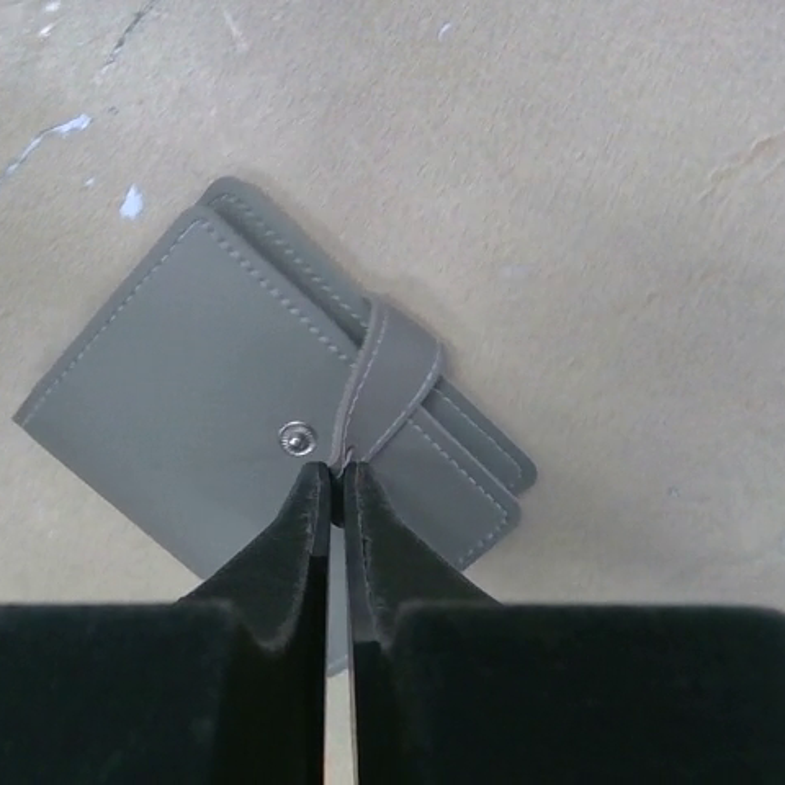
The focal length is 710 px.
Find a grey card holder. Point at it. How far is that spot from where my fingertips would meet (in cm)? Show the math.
Where the fingertips would meet: at (337, 477), depth ~ 15.0 cm
Grey card holder: at (237, 375), depth ~ 17.3 cm
Forward = object depth - fingertip depth = 17.3 - 15.0 = 2.3 cm
Right of the fingertips ~ -2.5 cm
Down from the fingertips ~ -2.2 cm
Distance = sqrt(forward**2 + right**2 + down**2) = sqrt(2.3**2 + (-2.5)**2 + (-2.2)**2) = 4.0 cm
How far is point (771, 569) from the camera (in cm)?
18.6
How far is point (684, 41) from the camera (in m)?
0.153
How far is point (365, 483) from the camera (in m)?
0.128
